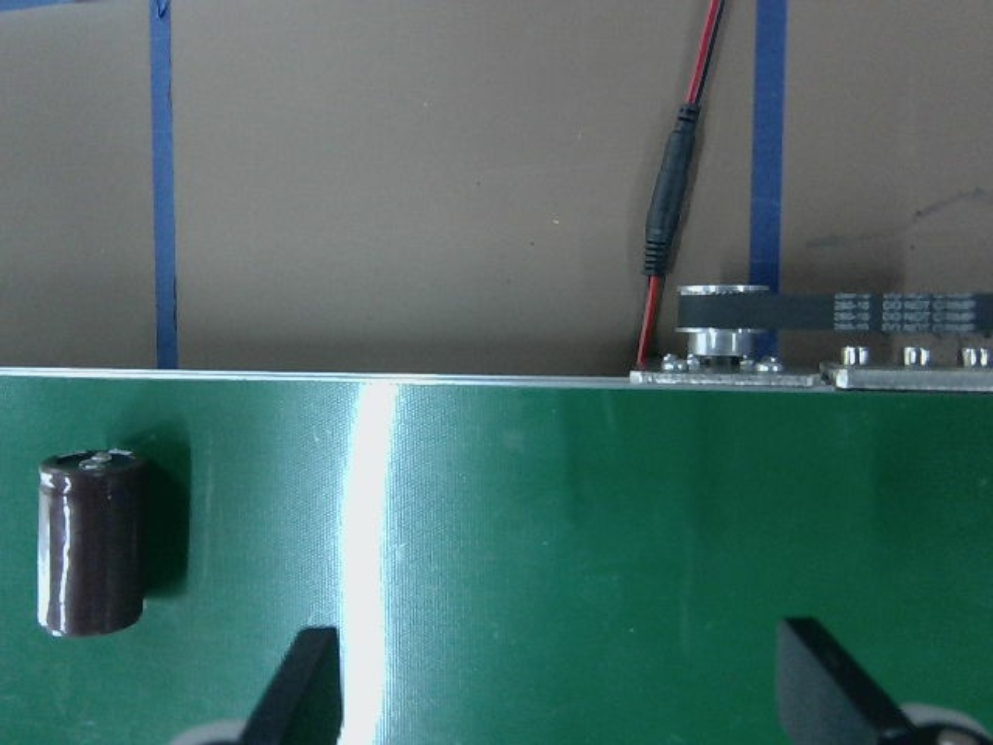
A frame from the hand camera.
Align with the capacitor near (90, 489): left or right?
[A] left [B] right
A

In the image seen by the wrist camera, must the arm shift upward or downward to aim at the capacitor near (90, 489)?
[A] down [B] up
B

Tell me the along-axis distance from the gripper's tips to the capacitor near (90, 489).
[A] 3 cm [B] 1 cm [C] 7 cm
C

